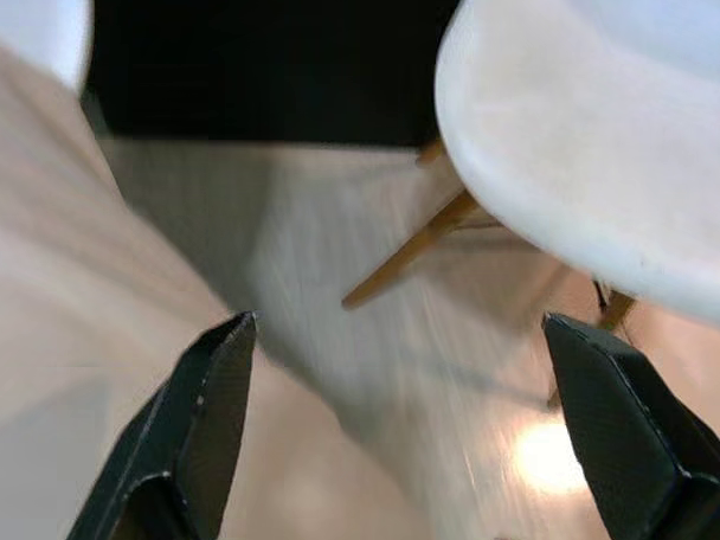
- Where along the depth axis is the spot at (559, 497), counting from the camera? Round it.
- approximately 68 cm
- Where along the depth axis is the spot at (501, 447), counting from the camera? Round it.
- approximately 70 cm
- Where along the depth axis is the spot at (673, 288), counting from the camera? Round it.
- approximately 29 cm
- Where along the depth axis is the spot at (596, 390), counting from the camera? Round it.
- approximately 9 cm
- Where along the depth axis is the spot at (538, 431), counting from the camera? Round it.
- approximately 73 cm
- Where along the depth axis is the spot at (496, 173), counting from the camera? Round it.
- approximately 32 cm
